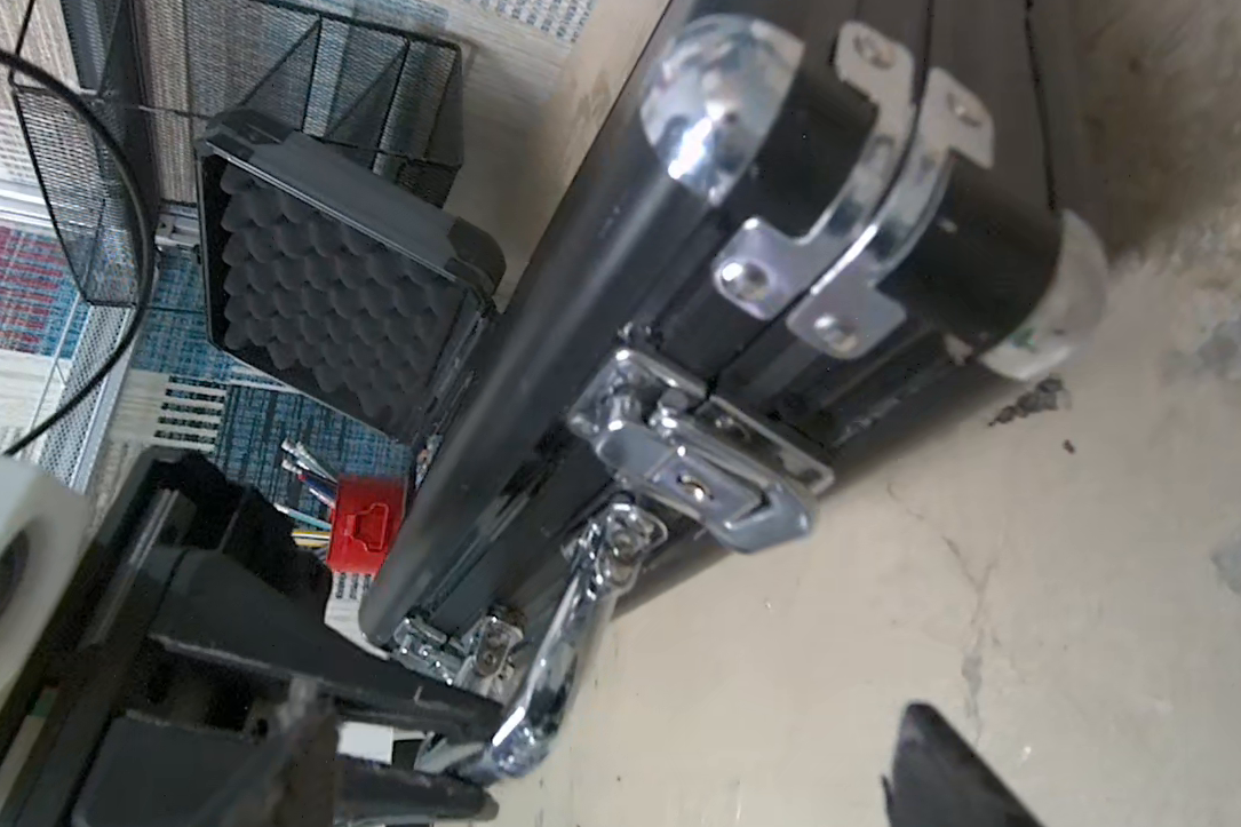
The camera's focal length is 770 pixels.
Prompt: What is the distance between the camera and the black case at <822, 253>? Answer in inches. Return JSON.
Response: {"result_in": 4.1}

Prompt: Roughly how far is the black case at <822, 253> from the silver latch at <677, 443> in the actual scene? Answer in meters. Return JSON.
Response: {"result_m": 0.049}

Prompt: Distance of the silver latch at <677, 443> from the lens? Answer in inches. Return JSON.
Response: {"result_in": 5.5}

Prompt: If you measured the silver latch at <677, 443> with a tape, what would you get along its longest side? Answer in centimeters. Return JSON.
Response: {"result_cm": 5.0}

